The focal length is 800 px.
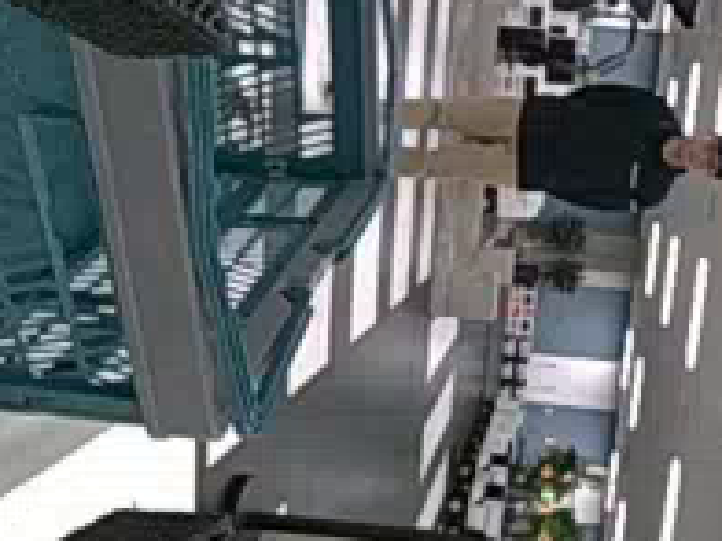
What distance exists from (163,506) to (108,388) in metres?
0.323

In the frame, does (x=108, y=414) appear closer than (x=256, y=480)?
Yes

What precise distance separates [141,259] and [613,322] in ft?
34.196

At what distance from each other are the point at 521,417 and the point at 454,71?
5322 mm

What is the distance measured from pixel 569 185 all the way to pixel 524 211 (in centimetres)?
588.5

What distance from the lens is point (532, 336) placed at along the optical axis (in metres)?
10.479

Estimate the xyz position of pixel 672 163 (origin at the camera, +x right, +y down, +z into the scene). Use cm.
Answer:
(130.3, -45.4, 318.8)

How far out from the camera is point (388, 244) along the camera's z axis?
487.5 centimetres

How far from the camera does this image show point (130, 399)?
36.9 cm

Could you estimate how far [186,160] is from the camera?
306mm

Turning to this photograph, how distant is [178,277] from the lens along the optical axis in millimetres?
326

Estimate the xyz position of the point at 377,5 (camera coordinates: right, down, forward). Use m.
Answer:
(0.013, -0.179, 0.551)

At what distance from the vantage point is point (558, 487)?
375.69 inches

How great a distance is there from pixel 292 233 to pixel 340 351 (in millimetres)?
3570

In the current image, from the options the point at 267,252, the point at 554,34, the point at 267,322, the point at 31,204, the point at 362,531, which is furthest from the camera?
the point at 554,34

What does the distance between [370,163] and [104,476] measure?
28.2cm

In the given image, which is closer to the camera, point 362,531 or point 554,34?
point 362,531

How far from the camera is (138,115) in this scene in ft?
0.970

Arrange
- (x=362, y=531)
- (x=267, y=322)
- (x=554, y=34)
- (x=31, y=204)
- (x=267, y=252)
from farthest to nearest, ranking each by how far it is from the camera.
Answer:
(x=554, y=34) → (x=362, y=531) → (x=267, y=252) → (x=267, y=322) → (x=31, y=204)

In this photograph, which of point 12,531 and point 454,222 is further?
point 454,222

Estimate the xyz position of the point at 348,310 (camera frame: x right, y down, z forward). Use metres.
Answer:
(-0.045, 0.207, 4.147)

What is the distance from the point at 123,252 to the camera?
325mm

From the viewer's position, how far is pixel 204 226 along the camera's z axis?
0.322 meters
